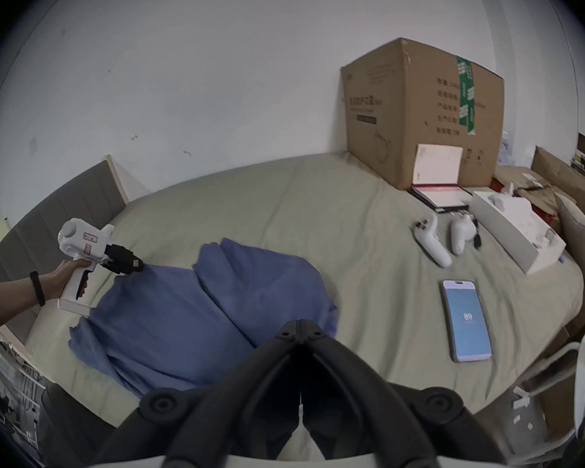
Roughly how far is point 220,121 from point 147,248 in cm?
79.0

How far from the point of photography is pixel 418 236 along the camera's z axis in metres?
0.370

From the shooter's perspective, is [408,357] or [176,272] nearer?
[408,357]

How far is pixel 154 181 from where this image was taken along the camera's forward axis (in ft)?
3.516

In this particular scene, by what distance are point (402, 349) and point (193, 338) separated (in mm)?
301

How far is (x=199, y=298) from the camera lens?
0.315 m

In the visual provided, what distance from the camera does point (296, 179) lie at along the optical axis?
0.749 m

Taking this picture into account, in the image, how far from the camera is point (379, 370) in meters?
0.192

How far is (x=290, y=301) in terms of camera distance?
0.278 metres

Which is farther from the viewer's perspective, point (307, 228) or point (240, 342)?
point (307, 228)

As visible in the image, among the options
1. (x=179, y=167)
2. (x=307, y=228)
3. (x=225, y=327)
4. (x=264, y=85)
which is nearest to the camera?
(x=225, y=327)

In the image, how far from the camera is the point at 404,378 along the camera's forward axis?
0.575 feet

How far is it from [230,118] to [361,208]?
2.889ft

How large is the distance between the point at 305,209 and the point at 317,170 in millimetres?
351

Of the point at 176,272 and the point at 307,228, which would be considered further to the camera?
the point at 307,228

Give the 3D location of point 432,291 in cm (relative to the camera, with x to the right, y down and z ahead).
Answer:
(23.5, 9.5, 27.3)

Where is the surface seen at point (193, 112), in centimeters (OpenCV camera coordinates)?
(-55.0, -67.4, 88.8)

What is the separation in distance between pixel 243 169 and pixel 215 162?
8.67 inches

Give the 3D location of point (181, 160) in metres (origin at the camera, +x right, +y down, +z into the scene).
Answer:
(-0.665, -0.443, 1.033)

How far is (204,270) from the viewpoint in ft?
1.188

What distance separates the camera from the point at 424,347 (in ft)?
0.660

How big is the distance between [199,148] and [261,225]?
2.724ft

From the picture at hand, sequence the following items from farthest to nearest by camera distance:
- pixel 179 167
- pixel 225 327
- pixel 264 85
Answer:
1. pixel 179 167
2. pixel 264 85
3. pixel 225 327
